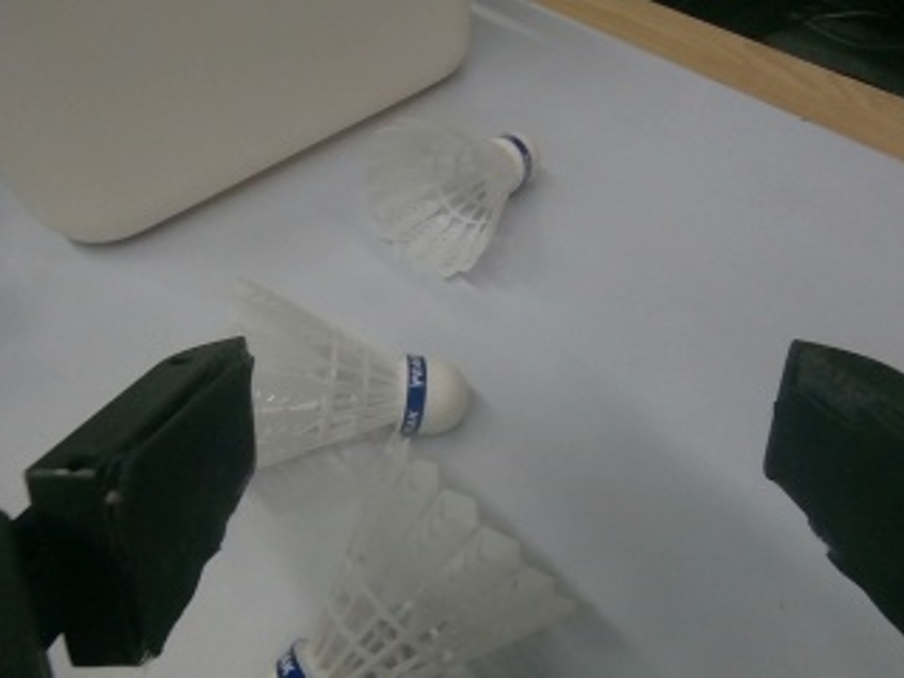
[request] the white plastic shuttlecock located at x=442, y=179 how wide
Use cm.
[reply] 5.9 cm
